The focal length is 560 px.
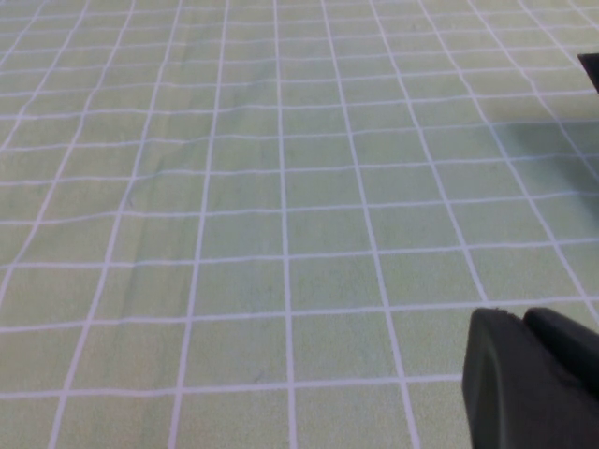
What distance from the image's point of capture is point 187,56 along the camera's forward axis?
0.509 metres

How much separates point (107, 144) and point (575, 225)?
0.309 m

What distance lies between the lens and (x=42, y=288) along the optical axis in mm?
301

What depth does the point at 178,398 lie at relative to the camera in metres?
0.246

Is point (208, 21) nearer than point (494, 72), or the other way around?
point (494, 72)

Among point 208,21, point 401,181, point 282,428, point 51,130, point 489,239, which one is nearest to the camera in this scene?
point 282,428

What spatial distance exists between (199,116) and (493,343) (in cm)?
36.7

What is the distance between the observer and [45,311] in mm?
289

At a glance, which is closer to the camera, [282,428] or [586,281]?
[282,428]

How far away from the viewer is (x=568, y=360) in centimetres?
8.9

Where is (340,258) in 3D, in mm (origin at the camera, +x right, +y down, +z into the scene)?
(24, 14, 307)

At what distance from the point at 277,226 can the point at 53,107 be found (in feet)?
0.784

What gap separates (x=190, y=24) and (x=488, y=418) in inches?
21.22

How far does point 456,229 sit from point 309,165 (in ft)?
0.352

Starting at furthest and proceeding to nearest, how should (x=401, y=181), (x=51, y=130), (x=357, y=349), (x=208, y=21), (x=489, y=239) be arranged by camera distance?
(x=208, y=21) > (x=51, y=130) > (x=401, y=181) > (x=489, y=239) > (x=357, y=349)

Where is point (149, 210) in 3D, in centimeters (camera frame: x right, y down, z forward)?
(-9.0, -1.4, 34.7)

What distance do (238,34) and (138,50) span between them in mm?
94

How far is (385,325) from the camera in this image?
272 mm

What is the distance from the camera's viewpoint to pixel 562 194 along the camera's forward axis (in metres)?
0.337

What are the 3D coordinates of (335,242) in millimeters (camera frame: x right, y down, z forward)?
(22, 6, 317)

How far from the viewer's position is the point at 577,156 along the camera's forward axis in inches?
14.31

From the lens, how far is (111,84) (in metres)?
0.476

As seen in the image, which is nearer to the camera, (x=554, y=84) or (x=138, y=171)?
(x=138, y=171)
